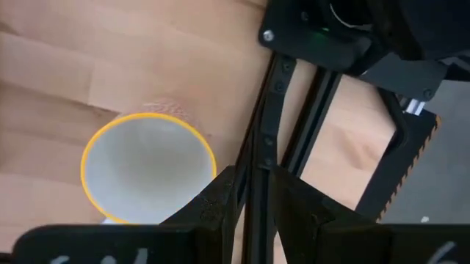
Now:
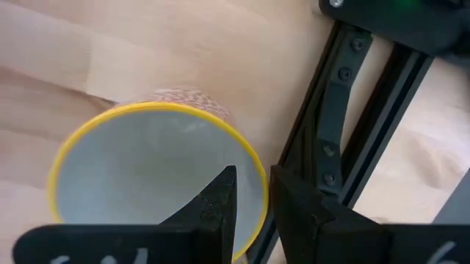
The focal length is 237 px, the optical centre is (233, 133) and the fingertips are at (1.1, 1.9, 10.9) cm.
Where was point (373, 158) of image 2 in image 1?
[308, 145]
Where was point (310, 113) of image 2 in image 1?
[257, 115]
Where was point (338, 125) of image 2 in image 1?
[276, 122]
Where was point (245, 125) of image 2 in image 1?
[212, 125]
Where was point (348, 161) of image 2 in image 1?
[291, 150]
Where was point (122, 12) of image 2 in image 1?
[113, 43]
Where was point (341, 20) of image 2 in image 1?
[274, 50]
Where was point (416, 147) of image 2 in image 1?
[343, 138]
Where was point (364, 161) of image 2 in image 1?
[302, 149]
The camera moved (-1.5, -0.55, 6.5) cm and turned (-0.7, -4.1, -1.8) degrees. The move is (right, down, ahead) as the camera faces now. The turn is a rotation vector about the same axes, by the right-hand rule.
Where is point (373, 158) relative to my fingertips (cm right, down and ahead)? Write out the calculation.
In image 1: (308, 145)
Lens distortion: small
Without the rotation = (308, 145) rotated by (0.7, 4.1, 1.8) degrees = (327, 145)
Shift in x = 327 − 373 = -46 px
Pixels from centre = 327 − 233 = 94 px
Depth = (focal length × move right − pixels from centre × move ahead) ÷ shift = (237 × (-1.5) − 94 × 6.5) ÷ (-46) = (-355.5 − 611) ÷ (-46) = -966.5 ÷ (-46) = 21.0 cm
Right of the camera = (x − centre x) × depth ÷ focal length = (373 − 233) × 21.0 ÷ 237 = 12.4 cm
Down from the camera = (y − centre y) × depth ÷ focal length = (158 − 133) × 21.0 ÷ 237 = 2.2 cm
Offset = (right, down, depth) − fingertips = (12.4, 2.2, 21.0) − (1.1, 1.9, 10.9) = (11.3, 0.3, 10.1) cm
Between the fingers? no
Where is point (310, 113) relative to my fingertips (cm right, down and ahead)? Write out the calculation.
In image 1: (257, 115)
Lens distortion: small
Without the rotation = (257, 115) rotated by (0.7, 4.1, 1.8) degrees = (275, 113)
Shift in x = 275 − 310 = -35 px
Pixels from centre = 275 − 233 = 42 px
Depth = (focal length × move right − pixels from centre × move ahead) ÷ shift = (237 × (-1.5) − 42 × 6.5) ÷ (-35) = (-355.5 − 273) ÷ (-35) = -628.5 ÷ (-35) = 18.0 cm
Right of the camera = (x − centre x) × depth ÷ focal length = (310 − 233) × 18.0 ÷ 237 = 5.8 cm
Down from the camera = (y − centre y) × depth ÷ focal length = (113 − 133) × 18.0 ÷ 237 = -1.5 cm
Offset = (right, down, depth) − fingertips = (5.8, -1.5, 18.0) − (1.1, 1.9, 10.9) = (4.7, -3.4, 7.1) cm
Between the fingers? no
